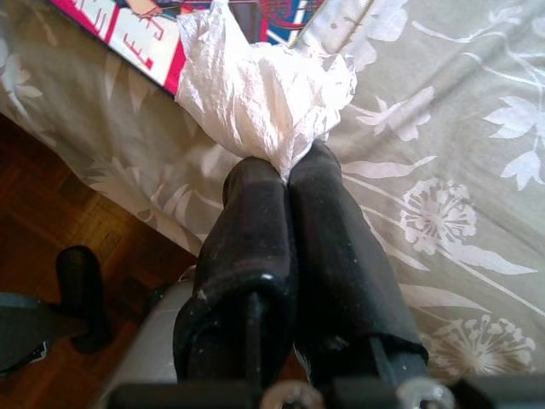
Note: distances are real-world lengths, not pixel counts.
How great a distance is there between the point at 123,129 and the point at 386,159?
0.19 m

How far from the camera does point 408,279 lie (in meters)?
0.26

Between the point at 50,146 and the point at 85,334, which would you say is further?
the point at 85,334

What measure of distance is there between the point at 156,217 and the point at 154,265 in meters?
0.42

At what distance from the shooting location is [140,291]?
0.67 m

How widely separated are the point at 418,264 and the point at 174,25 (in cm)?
24.3

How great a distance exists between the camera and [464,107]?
255 mm

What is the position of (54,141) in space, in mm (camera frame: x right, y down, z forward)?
(-182, -51, 287)

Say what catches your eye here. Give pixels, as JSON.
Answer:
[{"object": "crumpled tissue", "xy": [260, 94]}]

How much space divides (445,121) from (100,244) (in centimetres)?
63.7

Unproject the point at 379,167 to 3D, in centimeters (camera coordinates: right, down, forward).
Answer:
(8.1, -2.5, 25.1)

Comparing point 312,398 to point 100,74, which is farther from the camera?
point 100,74

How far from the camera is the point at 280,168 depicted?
8.2 centimetres

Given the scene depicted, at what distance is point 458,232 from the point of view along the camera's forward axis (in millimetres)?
258

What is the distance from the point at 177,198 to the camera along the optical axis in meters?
0.27

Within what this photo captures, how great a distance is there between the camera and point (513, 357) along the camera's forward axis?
272 millimetres

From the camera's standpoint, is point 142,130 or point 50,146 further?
point 50,146

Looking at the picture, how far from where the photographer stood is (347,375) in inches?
2.54
